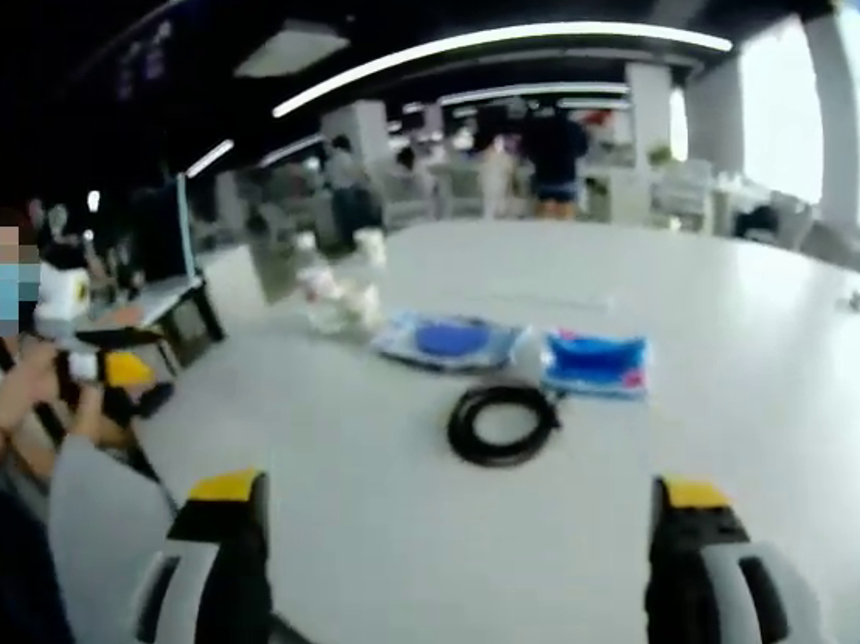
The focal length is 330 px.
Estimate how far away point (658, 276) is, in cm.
59.0
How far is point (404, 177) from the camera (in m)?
2.814
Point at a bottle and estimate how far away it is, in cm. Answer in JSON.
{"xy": [317, 281], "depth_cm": 51.3}
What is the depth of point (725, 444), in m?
0.244
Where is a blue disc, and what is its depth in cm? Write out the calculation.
Pixel: (436, 339)
Opposite edges: (416, 339), (488, 339)
Size in the image = 488 - 416 = 72 px
True size ≈ 10.3 cm
Depth = focal length * true size / size in the image = 330 * 10.3 / 72 = 47.2 cm
